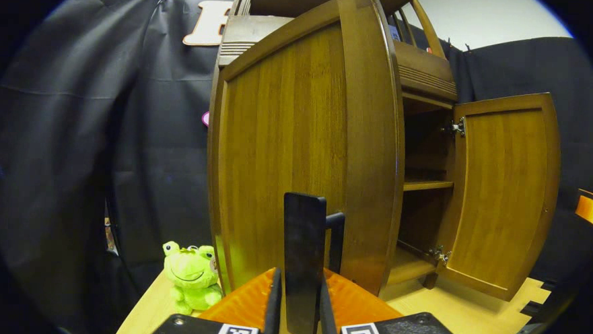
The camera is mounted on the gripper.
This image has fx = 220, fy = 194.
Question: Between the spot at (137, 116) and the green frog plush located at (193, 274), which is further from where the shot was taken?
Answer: The spot at (137, 116)

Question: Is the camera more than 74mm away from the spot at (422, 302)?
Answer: Yes

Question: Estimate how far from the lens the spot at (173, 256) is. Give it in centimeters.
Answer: Approximately 12.9cm

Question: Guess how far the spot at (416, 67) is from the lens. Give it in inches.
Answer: Approximately 5.3in

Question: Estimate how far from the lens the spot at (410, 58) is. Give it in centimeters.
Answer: Approximately 13.4cm

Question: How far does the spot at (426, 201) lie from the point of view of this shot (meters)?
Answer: Approximately 0.194m

